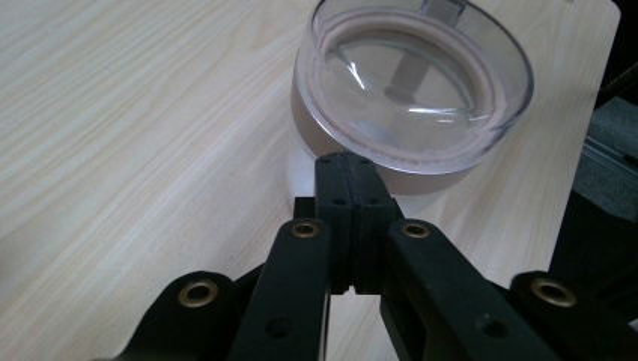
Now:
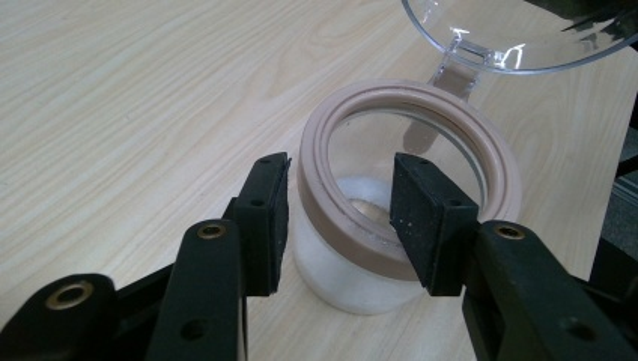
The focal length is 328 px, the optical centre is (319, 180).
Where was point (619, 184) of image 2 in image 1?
[590, 145]
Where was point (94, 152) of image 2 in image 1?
[76, 105]
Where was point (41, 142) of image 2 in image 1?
[17, 95]
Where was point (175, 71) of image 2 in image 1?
[155, 23]
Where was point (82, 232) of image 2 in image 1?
[71, 182]
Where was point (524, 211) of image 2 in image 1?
[506, 153]
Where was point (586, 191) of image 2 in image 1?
[563, 135]
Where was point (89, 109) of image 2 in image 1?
[66, 61]
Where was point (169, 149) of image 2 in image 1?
[155, 101]
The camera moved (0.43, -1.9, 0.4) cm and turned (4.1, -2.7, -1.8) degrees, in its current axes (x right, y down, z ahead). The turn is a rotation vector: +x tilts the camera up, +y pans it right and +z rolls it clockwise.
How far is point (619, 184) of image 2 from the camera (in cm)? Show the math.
Same point in image 1: (590, 145)
Lens distortion: small
Corrected for the turn = (590, 145) rotated by (-4.1, 2.7, 1.8) degrees = (616, 177)
Parallax in y = 177 - 184 = -7 px, too small to triangulate
Depth by eye ≈ 109.3 cm
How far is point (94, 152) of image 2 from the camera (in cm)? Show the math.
Same point in image 1: (76, 105)
Lens distortion: small
Corrected for the turn = (76, 105) rotated by (-4.1, 2.7, 1.8) degrees = (104, 124)
Parallax in y = 124 - 152 = -28 px
Pixels from centre = 124 - 180 = -56 px
Depth = (focal length × move down - pixels from centre × move ahead) / parallax = (328 × (-1.9) - (-56) × 0.4) / (-28) = (-623.2 - (-22.4)) / (-28) = -600.8 / (-28) = 21.5 cm
